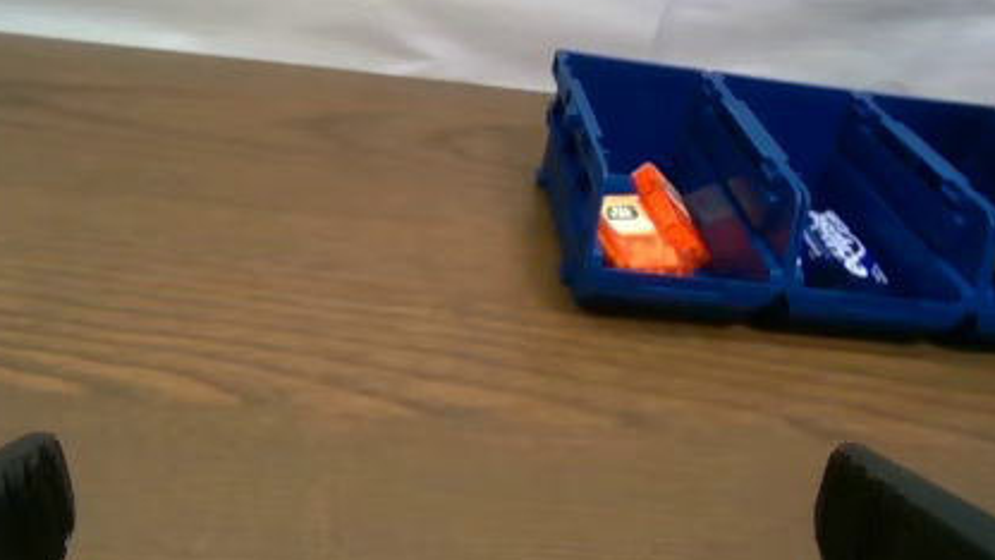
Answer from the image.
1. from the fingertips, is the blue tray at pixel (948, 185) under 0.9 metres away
Yes
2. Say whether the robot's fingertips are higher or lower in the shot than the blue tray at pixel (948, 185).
Lower
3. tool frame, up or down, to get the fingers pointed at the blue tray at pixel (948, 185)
Down
